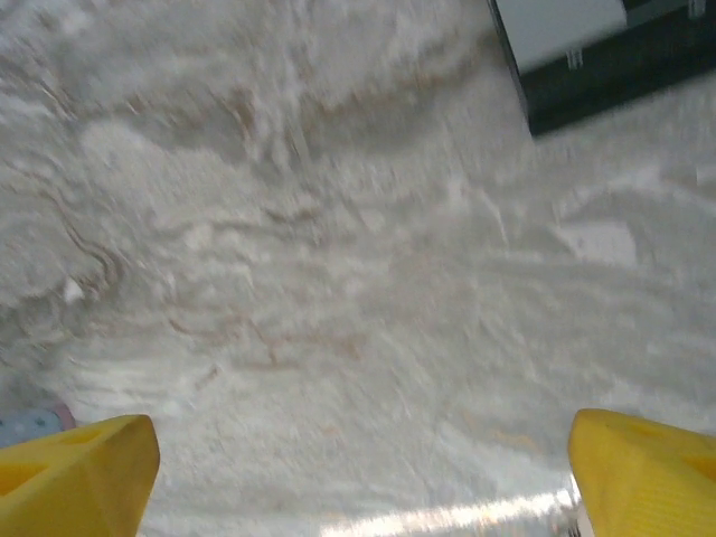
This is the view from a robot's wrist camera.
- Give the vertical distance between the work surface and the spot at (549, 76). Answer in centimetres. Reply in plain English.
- It's 4.0 centimeters up.
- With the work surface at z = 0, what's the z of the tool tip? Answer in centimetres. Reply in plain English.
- I'd estimate 13.4 centimeters.
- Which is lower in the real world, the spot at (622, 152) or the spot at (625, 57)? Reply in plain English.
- The spot at (622, 152) is lower.
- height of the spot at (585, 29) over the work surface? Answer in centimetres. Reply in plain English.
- Its height is 4.1 centimeters.
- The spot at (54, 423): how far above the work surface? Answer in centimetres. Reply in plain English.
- It's 1.5 centimeters up.
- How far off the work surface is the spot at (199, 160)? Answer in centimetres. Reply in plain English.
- It's 0.0 centimeters up.
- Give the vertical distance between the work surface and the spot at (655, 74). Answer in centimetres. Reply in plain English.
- It's 2.1 centimeters up.
